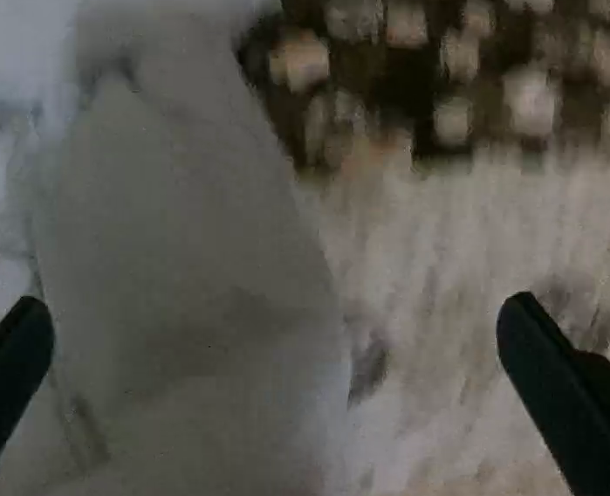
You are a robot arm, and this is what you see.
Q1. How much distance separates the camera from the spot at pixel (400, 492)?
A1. 20.1 cm, roughly.

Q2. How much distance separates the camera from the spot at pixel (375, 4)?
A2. 34.5 cm, roughly.

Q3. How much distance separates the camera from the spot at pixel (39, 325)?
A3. 10.5 cm, roughly.

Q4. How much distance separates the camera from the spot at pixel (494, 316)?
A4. 23.6 cm, roughly.

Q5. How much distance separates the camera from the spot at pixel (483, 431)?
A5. 21.0 cm, roughly.

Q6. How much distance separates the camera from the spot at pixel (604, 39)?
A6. 32.2 cm, roughly.

